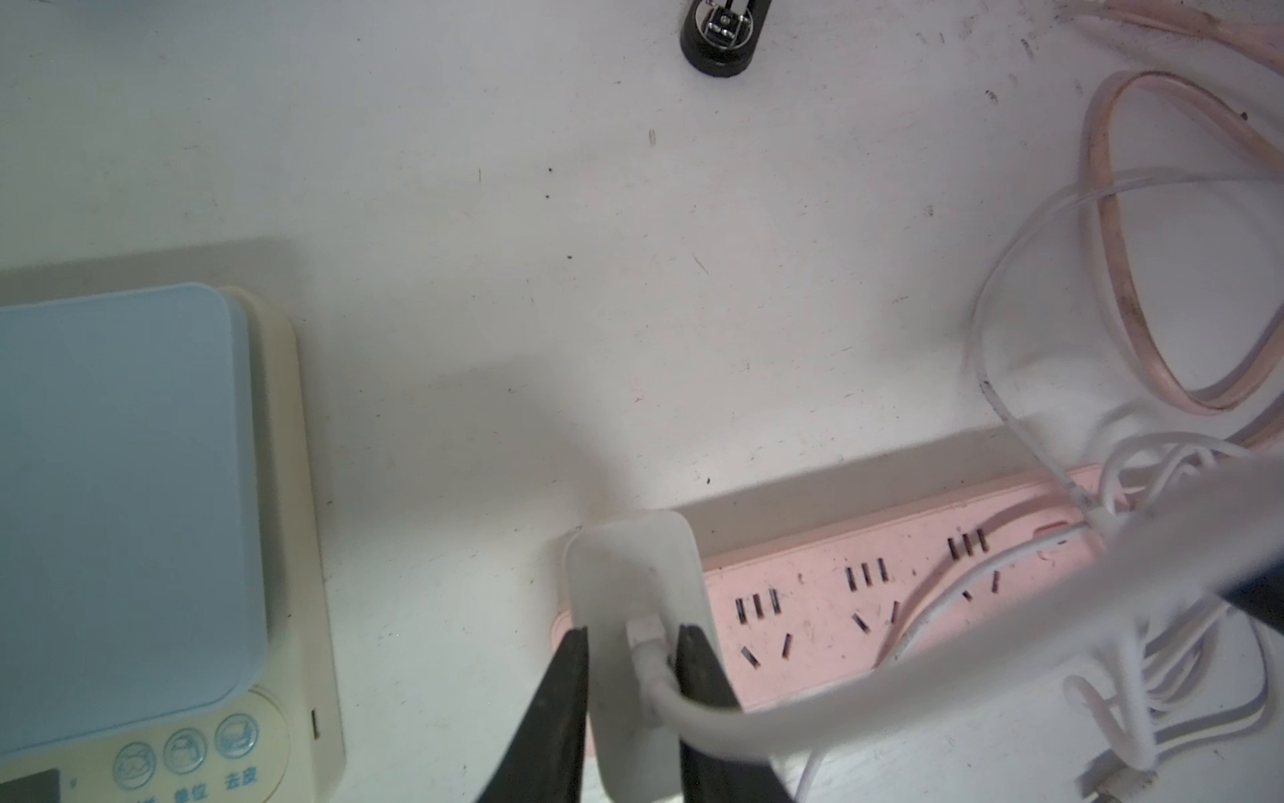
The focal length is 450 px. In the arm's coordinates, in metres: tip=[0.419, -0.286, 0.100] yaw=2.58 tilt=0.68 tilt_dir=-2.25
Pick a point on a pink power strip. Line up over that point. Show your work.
Pink power strip: pixel (868, 626)
Spot straight below the gripper: (634, 650)
Offset right in the image: about 0.090 m
Offset up in the image: about -0.013 m, ignoring height (the point only appears above the landing spot because of the viewpoint)
Image right, in the arm's axes = (cos(yaw), sin(yaw)) = (cos(2.58), sin(2.58)) = (-0.846, 0.533)
Image up, in the arm's axes = (-sin(yaw), cos(yaw)) = (-0.533, -0.846)
Move = offset right * image right + offset up * image up = 0.090 * (-0.846, 0.533) + (-0.013) * (-0.533, -0.846) = (-0.069, 0.059) m
New position = tip + move = (0.419, -0.286) + (-0.069, 0.059) = (0.350, -0.227) m
Distance to move = sqrt((-0.069)^2 + 0.059^2) = 0.091 m
Lined up to begin with (within 0.02 m)? 0.091 >= 0.02, so no
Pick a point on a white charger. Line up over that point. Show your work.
White charger: pixel (626, 569)
Spot straight below the gripper: (634, 650)
Offset right in the image: about -0.001 m
Offset up in the image: about 0.015 m
Image right, in the arm's axes = (cos(yaw), sin(yaw)) = (cos(2.58), sin(2.58)) = (-0.846, 0.533)
Image up, in the arm's axes = (-sin(yaw), cos(yaw)) = (-0.533, -0.846)
Move = offset right * image right + offset up * image up = -0.001 * (-0.846, 0.533) + 0.015 * (-0.533, -0.846) = (-0.007, -0.013) m
New position = tip + move = (0.419, -0.286) + (-0.007, -0.013) = (0.412, -0.299) m
Distance to move = sqrt((-0.007)^2 + (-0.013)^2) = 0.015 m
Lined up to begin with (within 0.02 m)? 0.015 < 0.02, so yes
